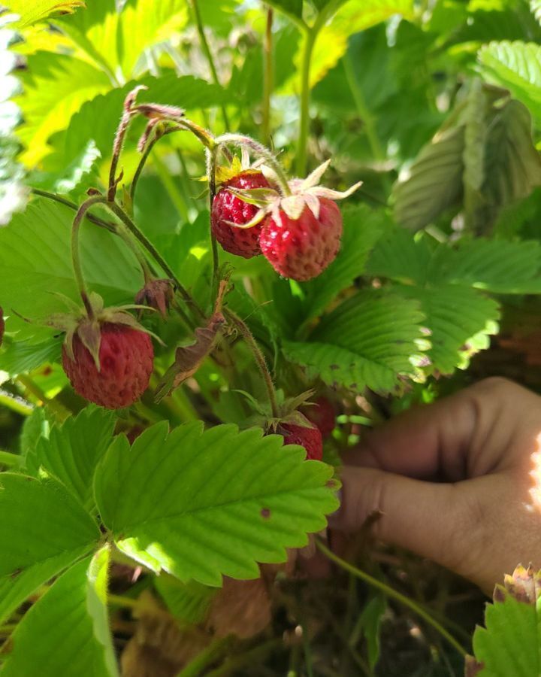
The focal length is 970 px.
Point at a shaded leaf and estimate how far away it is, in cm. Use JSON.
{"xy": [364, 343], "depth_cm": 20.1}
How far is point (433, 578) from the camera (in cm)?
25.1
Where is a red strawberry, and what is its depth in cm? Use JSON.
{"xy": [113, 366], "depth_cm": 16.0}
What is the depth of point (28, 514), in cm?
16.9
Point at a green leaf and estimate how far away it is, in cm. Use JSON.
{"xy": [210, 499], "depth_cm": 16.9}
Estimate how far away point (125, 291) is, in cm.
19.3
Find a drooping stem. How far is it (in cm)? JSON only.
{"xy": [392, 595], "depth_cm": 21.7}
